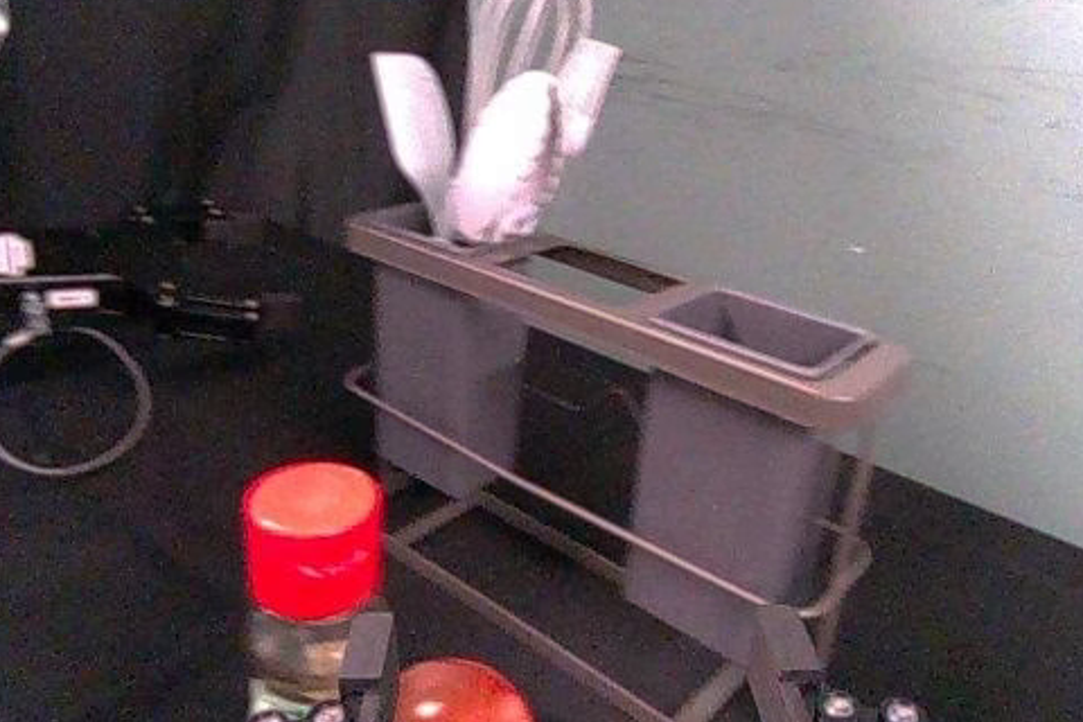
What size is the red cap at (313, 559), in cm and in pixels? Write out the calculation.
Physical size ≈ 3.6 cm
Opposite edges: (313, 463), (313, 619)
Size in the image = 619 - 463 = 156 px
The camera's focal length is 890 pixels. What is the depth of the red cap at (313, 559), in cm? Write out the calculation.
Depth = focal length · physical size / size in the image = 890 · 3.6 / 156 = 20.5 cm
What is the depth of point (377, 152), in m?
1.042
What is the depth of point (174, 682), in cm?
35.7
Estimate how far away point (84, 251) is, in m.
0.460
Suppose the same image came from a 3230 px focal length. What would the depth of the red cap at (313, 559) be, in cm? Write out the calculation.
Depth = focal length · physical size / size in the image = 3230 · 3.6 / 156 = 74.5 cm
